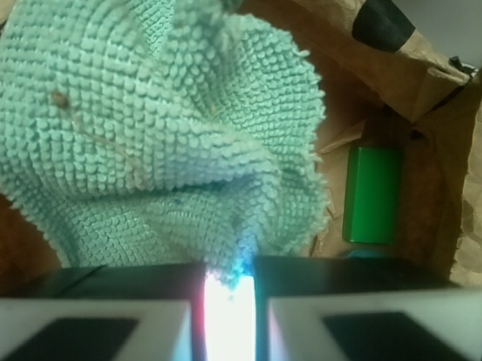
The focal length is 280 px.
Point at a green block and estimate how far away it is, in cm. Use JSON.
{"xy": [373, 186], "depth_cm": 18.1}
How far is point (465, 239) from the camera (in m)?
0.092
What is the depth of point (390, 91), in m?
0.132
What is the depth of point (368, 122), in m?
0.190
